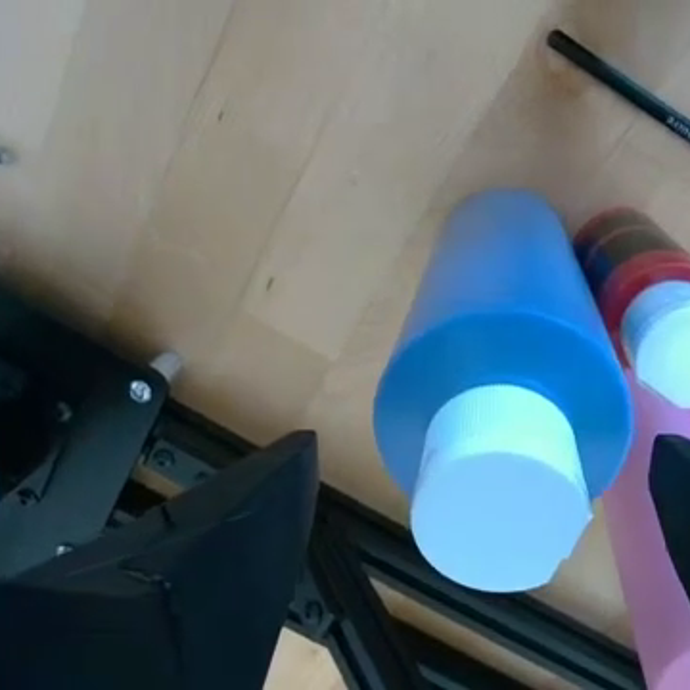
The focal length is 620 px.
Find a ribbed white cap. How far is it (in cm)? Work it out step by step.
Pixel: (499, 501)
Opposite edges: (483, 590), (527, 389)
Size in pixels = √((527 − 483)² + (590 − 389)²) = 206 px
Actual size ≈ 3.4 cm
Distance from the camera = focal length × actual size ÷ size in pixels = 620 × 3.4 ÷ 206 = 10.2 cm
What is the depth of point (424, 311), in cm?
12.7
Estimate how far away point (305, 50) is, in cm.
21.9
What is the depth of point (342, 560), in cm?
26.1
